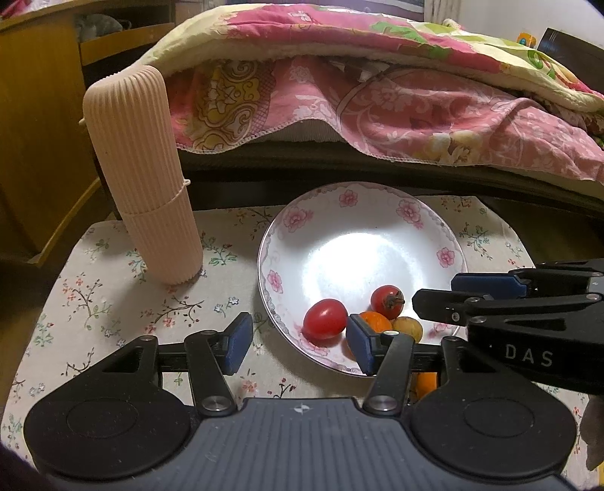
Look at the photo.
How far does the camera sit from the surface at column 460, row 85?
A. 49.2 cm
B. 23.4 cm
B
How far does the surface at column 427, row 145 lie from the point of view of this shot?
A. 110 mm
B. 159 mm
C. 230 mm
C
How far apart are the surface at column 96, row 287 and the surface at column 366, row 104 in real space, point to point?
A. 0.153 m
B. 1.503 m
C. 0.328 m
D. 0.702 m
C
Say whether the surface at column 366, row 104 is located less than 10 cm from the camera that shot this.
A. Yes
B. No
B
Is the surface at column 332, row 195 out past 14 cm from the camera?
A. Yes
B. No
A
